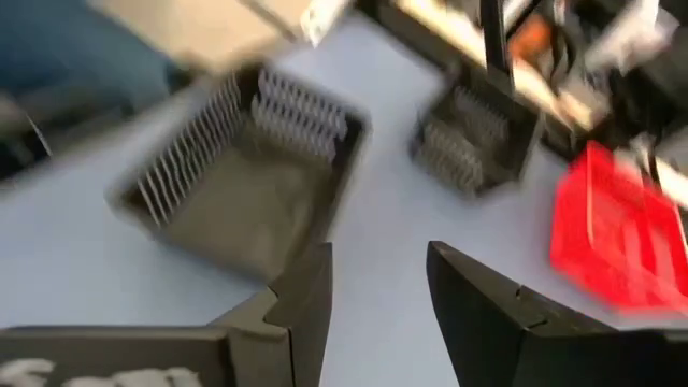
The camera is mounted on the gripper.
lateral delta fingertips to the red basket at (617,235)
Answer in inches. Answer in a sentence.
Compared with the fingertips, the red basket at (617,235) sits off to the side by 11.8 inches right.
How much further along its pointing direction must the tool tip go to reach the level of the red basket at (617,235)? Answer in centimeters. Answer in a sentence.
The approach depth from the fingertips to the red basket at (617,235) is about 25.8 centimeters.
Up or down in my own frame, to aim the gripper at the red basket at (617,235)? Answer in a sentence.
In the gripper frame, pointing straight at the red basket at (617,235) requires the gripper to move down.
